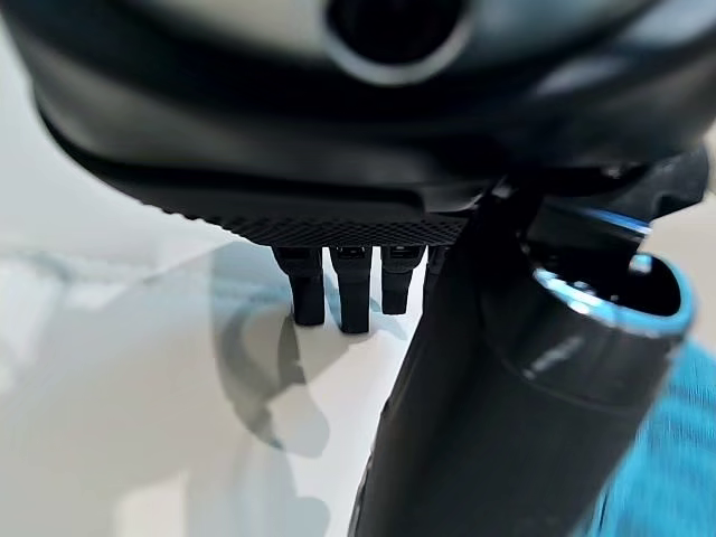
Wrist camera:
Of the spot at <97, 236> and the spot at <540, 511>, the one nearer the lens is the spot at <540, 511>.
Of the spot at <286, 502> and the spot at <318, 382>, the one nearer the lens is the spot at <286, 502>.
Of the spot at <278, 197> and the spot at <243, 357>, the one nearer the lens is the spot at <278, 197>.
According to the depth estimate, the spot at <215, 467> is 13.5 cm from the camera.
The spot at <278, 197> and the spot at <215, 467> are 12.2 cm apart.
